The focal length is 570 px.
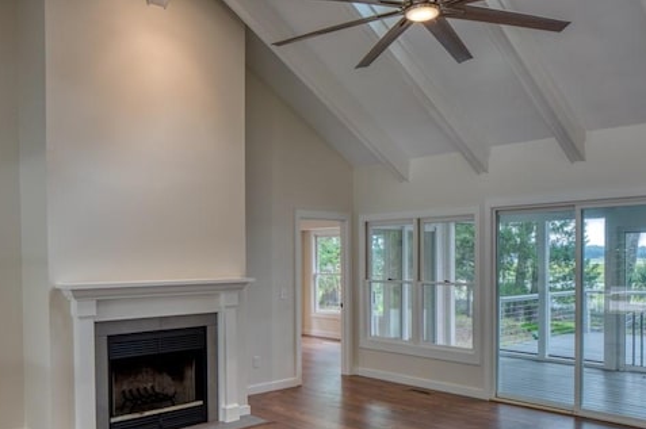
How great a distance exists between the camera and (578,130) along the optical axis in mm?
5371

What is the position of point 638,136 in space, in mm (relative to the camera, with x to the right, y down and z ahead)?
(2798, -696, 5113)

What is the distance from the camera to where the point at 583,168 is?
5469 millimetres

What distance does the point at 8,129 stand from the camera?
4753 mm

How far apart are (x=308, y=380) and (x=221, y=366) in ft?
6.28

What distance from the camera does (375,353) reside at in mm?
7124

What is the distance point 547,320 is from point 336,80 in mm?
3293

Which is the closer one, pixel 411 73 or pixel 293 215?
pixel 411 73

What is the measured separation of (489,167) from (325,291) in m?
5.46

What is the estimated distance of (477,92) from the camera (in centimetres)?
552

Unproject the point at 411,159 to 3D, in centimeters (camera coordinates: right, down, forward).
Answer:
(105, -67, 688)

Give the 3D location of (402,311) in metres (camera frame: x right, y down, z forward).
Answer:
(0.98, 1.19, 6.99)

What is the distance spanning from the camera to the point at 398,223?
7.05m

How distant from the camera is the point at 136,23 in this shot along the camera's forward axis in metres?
4.85

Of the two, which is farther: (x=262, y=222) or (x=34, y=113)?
(x=262, y=222)

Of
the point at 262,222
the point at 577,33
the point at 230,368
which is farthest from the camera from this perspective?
the point at 262,222

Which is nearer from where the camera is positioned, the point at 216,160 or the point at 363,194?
the point at 216,160

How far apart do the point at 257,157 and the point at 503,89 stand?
8.85ft

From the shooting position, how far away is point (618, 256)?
534 cm

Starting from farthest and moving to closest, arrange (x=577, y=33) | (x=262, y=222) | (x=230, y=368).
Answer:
(x=262, y=222) > (x=230, y=368) > (x=577, y=33)

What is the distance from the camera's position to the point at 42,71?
14.4 ft

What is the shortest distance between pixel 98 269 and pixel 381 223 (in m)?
3.70

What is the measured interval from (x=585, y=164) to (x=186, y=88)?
3.80 meters
